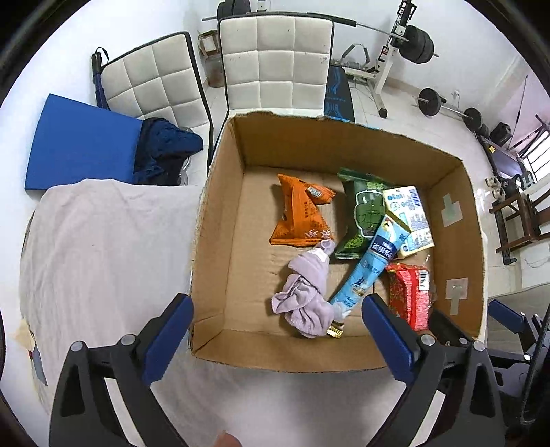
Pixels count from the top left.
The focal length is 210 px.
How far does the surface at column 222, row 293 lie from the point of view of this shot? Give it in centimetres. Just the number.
24.5
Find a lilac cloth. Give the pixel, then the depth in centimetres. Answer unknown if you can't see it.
column 308, row 292, 22.4 cm
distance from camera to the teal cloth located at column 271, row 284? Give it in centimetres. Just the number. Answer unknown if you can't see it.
unknown
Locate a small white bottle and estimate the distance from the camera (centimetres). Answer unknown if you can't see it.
unknown
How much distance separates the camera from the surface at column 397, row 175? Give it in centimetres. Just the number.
28.6
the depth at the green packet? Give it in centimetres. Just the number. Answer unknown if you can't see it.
25.1
